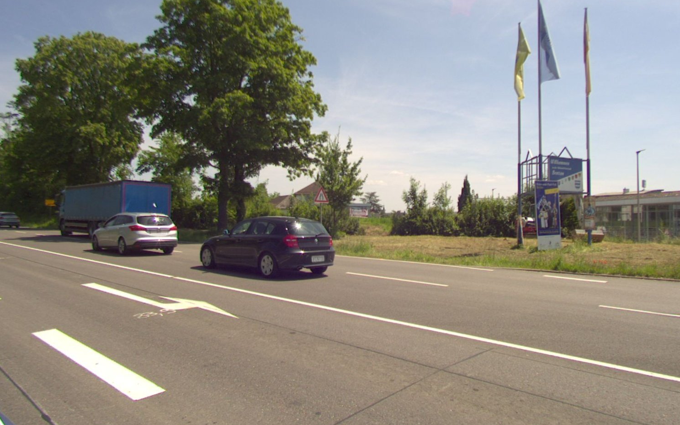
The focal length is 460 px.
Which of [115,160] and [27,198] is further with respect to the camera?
[27,198]

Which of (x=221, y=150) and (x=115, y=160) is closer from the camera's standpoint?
(x=221, y=150)

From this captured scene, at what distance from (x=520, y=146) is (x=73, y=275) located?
20.4 m

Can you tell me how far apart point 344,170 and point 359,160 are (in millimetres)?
1270

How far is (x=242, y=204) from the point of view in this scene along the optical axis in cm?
3907

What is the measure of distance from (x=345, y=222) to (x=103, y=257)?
25683 mm

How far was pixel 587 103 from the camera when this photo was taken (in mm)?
21263

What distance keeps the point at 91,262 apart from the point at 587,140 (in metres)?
21.0

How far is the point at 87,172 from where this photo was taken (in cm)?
4476

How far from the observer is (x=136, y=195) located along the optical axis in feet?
77.5

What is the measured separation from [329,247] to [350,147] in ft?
67.1

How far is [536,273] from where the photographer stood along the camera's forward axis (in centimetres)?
1231

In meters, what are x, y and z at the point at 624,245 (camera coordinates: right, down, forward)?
(14.36, 1.61, 22.24)

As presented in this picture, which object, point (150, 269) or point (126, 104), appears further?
point (126, 104)

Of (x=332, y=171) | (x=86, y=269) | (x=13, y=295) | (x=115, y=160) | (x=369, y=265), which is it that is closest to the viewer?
(x=13, y=295)

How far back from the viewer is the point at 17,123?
7117 cm

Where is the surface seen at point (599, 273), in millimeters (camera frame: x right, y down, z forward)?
(7008, 1612, 11952)

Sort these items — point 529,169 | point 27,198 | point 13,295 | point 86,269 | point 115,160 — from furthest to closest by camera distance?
point 27,198 → point 115,160 → point 529,169 → point 86,269 → point 13,295

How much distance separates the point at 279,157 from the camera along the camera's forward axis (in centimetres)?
3030

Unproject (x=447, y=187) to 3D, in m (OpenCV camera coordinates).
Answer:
(8.83, -2.00, 36.84)

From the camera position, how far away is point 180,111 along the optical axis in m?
28.0

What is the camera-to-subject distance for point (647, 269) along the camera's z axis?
11801mm

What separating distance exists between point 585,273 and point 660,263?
152 inches
